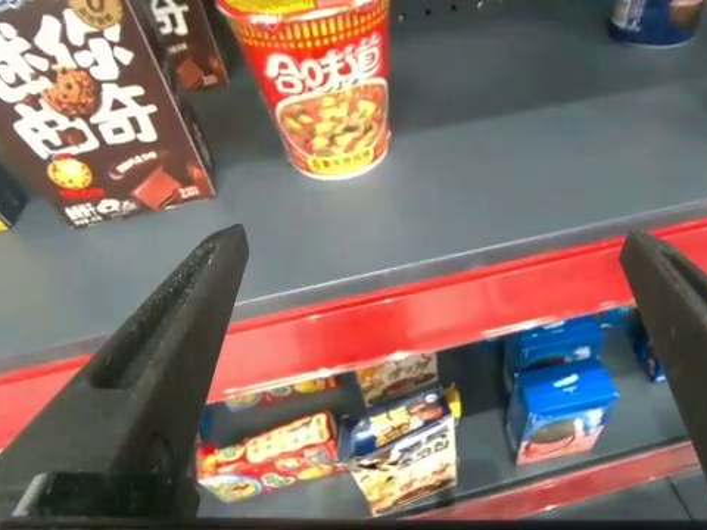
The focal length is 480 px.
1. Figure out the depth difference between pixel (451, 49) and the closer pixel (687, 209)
155 millimetres
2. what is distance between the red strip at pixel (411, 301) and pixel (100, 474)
179 millimetres
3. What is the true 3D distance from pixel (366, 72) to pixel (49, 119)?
156 millimetres
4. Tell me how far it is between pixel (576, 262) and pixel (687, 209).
75 millimetres
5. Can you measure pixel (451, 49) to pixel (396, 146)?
144 millimetres
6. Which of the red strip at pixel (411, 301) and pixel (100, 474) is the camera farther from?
the red strip at pixel (411, 301)
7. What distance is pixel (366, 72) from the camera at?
250 millimetres
